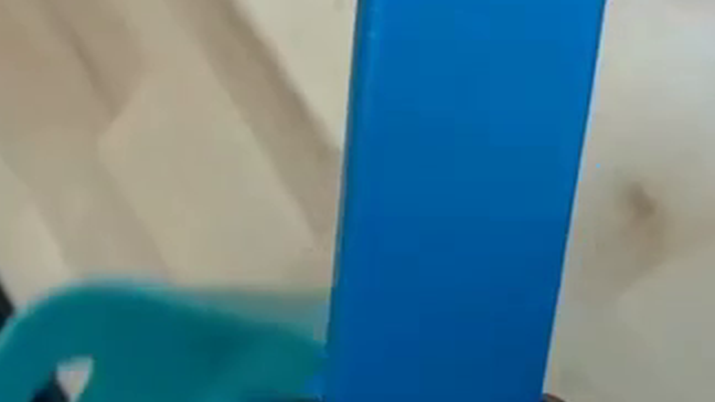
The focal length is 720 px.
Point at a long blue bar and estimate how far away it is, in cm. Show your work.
Position in the image: (471, 230)
Edge pixels: (342, 222), (566, 244)
Apparent size = √((566 - 342)² + (244 - 222)²) = 225 px
True size ≈ 2.9 cm
Depth = focal length × true size / apparent size = 720 × 2.9 / 225 = 9.3 cm
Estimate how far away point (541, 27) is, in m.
0.08
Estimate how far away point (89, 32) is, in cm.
30.9
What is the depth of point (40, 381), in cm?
21.0
